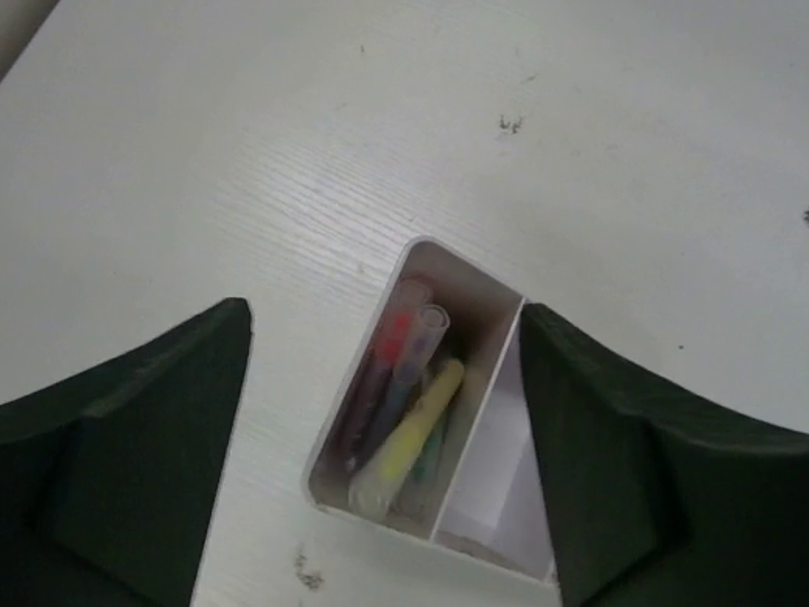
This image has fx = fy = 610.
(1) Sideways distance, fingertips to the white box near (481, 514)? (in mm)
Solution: 45 millimetres right
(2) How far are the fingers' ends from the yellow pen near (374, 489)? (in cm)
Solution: 9.2 centimetres
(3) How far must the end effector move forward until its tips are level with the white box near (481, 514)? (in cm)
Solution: 0.8 centimetres
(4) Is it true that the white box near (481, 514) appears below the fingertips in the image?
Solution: yes
